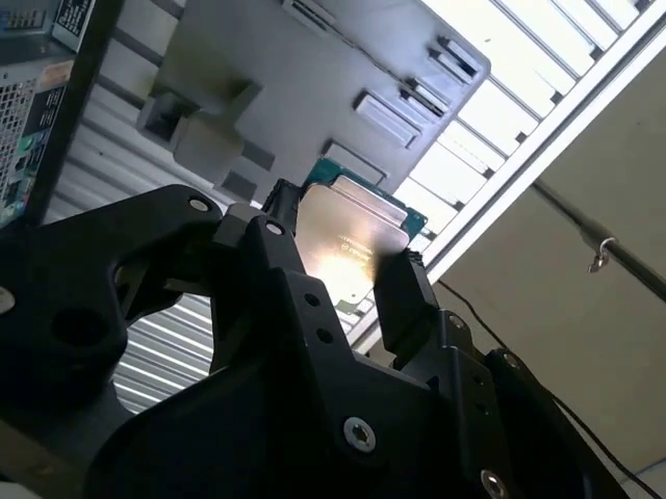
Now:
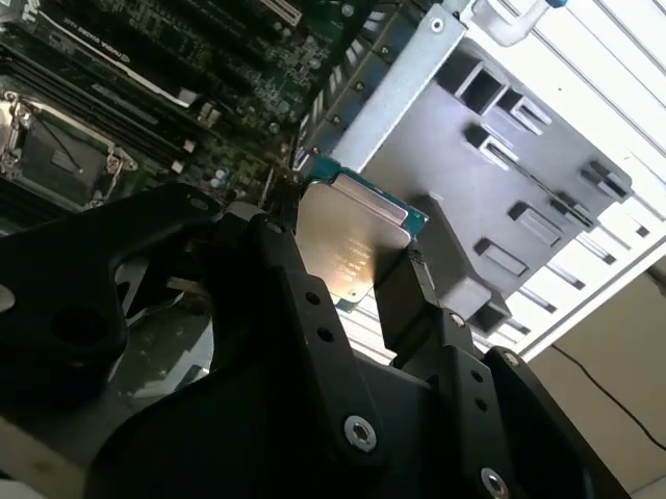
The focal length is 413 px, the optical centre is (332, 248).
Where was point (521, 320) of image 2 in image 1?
hidden
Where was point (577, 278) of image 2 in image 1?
[457, 198]
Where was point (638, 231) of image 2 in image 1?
[516, 137]
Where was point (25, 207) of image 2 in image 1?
out of view
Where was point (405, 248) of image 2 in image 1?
moved
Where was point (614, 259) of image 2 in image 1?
[493, 172]
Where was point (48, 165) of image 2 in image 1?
out of view
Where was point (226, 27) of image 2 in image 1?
out of view
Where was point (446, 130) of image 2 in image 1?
out of view
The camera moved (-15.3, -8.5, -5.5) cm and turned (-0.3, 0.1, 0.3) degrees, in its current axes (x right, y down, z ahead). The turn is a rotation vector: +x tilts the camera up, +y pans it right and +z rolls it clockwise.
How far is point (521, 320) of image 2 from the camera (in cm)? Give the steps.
Match in image 1: hidden, so can't triangulate
Estimated depth ≈ 47.2 cm
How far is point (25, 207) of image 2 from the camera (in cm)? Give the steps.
Match in image 1: out of view, so can't triangulate
Estimated depth ≈ 36.0 cm
